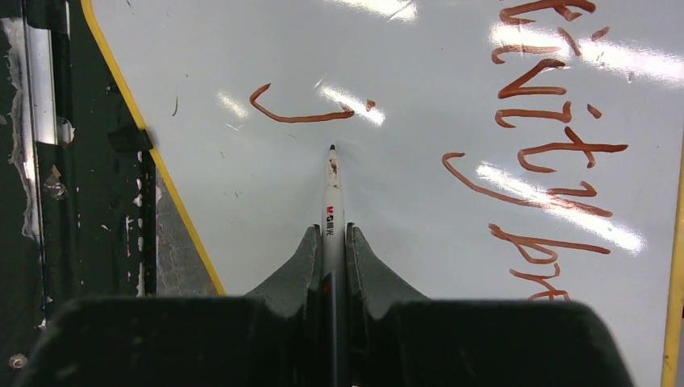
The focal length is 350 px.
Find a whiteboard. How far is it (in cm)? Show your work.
Pixel: (452, 173)
Edges: (176, 193), (677, 193)
Span in pixels = 677 - 176 = 501 px
Actual span: about 27.0 cm
Distance from the camera = focal length * actual span / span in pixels = 350 * 27.0 / 501 = 18.9 cm
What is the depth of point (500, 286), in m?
0.197
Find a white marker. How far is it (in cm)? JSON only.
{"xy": [333, 205], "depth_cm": 15.2}
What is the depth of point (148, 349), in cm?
3.2
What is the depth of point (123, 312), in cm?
3.4
